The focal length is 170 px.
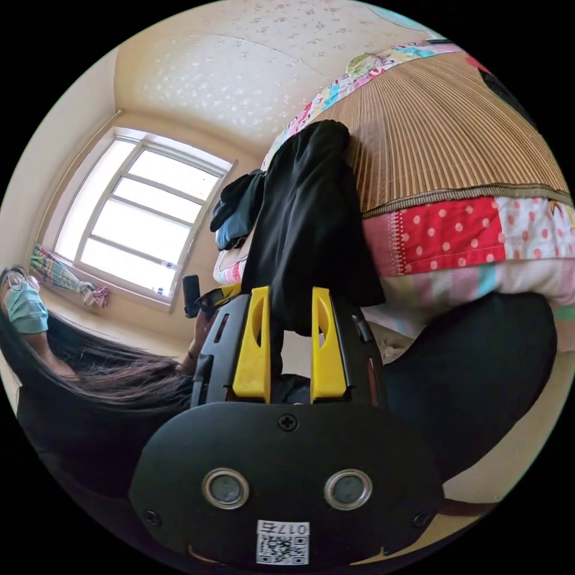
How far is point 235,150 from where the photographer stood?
1543 millimetres

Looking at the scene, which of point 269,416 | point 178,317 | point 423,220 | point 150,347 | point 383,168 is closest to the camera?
point 269,416

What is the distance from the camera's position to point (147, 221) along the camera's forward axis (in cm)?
138.9

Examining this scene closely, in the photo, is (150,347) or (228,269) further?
(150,347)

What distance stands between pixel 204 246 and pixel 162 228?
1.895 feet

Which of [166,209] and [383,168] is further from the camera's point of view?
[166,209]

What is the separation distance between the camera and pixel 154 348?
1.152 meters

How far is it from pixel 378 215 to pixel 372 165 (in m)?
0.106

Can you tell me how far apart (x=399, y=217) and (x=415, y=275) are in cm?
6.2

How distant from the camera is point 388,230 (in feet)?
0.503

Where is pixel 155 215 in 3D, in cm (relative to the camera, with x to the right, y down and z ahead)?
(-147.8, -88.0, 141.9)

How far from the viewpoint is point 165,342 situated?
1.339 metres

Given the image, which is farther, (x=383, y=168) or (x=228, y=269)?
(x=228, y=269)

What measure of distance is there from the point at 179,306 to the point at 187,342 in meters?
0.392

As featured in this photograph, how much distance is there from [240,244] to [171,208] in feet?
5.048

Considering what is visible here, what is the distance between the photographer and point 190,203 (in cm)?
159.9

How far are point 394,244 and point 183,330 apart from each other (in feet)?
6.266

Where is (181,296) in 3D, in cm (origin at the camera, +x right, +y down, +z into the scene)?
(-109.6, 2.6, 154.2)

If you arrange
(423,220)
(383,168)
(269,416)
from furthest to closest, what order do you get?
1. (383,168)
2. (423,220)
3. (269,416)

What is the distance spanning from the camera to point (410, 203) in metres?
0.126

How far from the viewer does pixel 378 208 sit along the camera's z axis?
0.162 metres

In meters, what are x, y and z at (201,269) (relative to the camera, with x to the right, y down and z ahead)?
(-0.891, -0.261, 1.611)

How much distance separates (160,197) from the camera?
141.4cm
